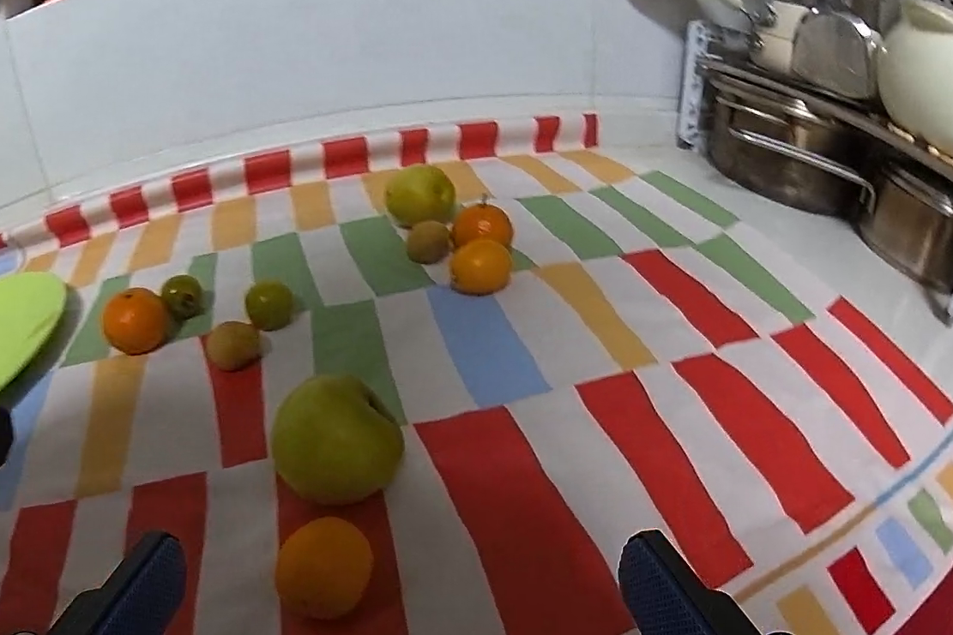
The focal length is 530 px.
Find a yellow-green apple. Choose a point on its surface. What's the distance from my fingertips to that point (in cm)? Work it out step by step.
Where the fingertips would meet: pixel (407, 521), depth ≈ 12.9 cm
Yellow-green apple: pixel (419, 194), depth ≈ 35.9 cm
Forward = object depth - fingertip depth = 35.9 - 12.9 = 23.0 cm
Right of the fingertips ≈ 1.1 cm
Down from the fingertips ≈ -16.5 cm
Distance = √(forward² + right² + down²) = √(23.0² + 1.1² + (-16.5)²) = 28.3 cm
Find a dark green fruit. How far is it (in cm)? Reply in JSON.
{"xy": [182, 295], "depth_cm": 30.3}
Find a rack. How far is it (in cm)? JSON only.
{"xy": [825, 164], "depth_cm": 35.2}
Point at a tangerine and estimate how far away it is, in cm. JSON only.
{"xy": [135, 320], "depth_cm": 27.7}
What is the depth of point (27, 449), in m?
0.233
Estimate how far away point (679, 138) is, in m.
0.546
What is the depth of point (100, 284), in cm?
36.7
